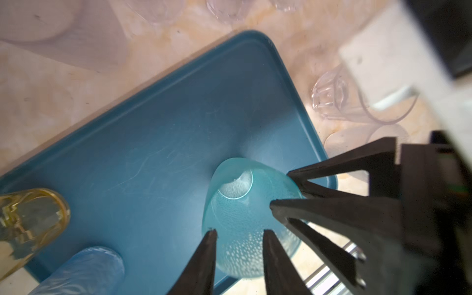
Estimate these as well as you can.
Question: lateral offset of the tray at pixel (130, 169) from the end effector's fingertips. Answer in a sentence.
Answer: That's 5.4 in left.

Question: Teleop check — nudging the hand 2 in forward, would it still be short of the tray? (Y/N)
Answer: Y

